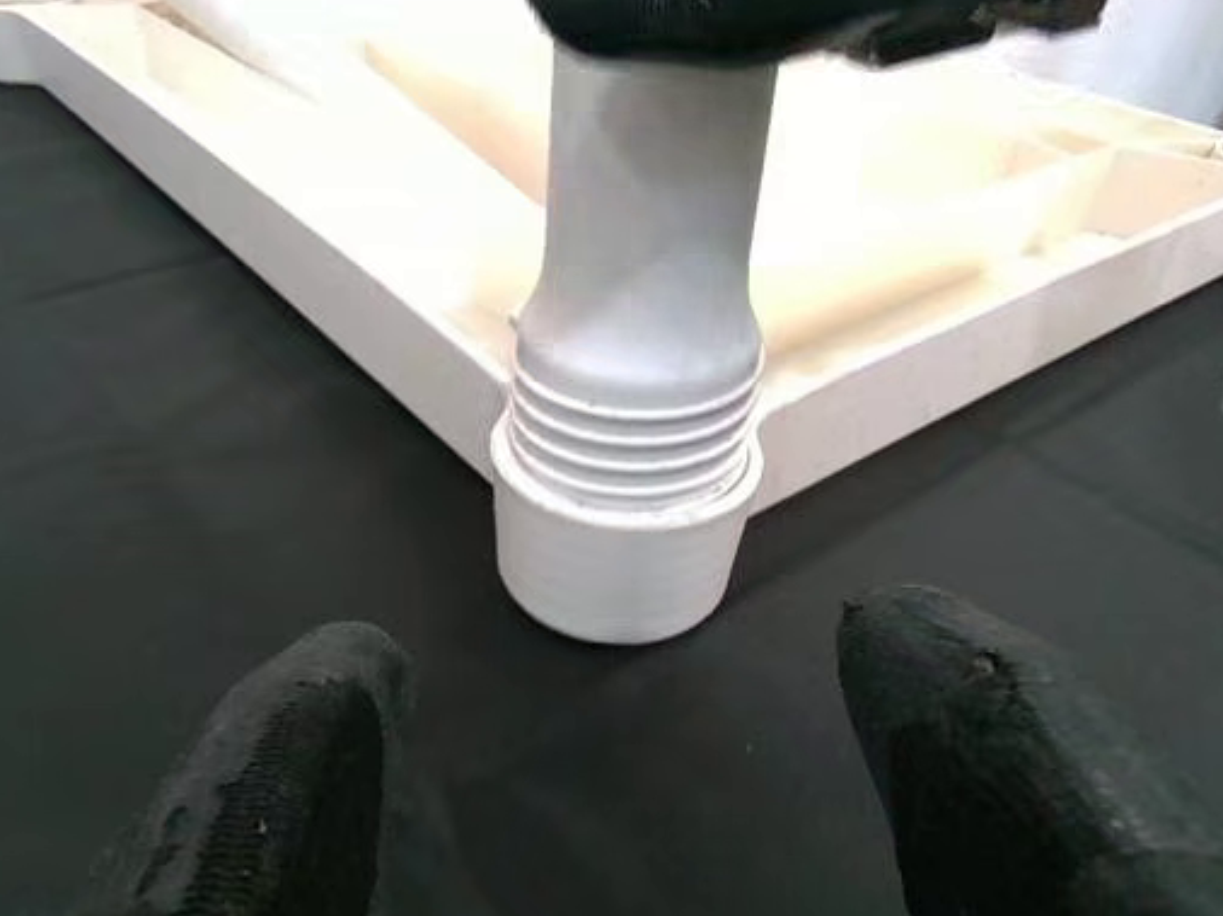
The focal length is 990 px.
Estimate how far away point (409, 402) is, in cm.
23.9
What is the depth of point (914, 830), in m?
0.08
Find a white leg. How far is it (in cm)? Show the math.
Location: (627, 433)
Edges: (519, 341), (760, 361)
Size in the image = √((760 − 519)² + (361 − 341)²) = 242 px
True size ≈ 4.2 cm
Distance = focal length × true size / size in the image = 990 × 4.2 / 242 = 17.2 cm
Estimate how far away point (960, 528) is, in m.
0.25
